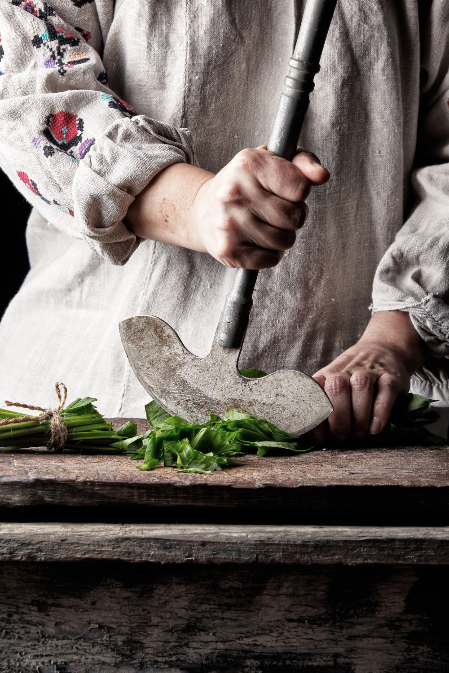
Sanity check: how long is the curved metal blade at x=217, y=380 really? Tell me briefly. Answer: About 22.5 centimetres, I think.
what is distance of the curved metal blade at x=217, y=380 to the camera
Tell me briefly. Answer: 88.9 centimetres.
